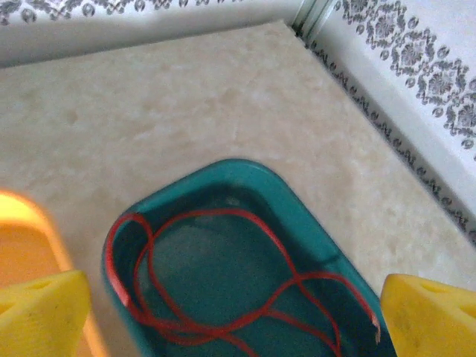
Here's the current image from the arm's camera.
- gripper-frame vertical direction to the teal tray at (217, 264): down
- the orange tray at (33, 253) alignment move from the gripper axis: left 16.3 cm, down 8.3 cm
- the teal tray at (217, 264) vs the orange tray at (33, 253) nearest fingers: teal tray
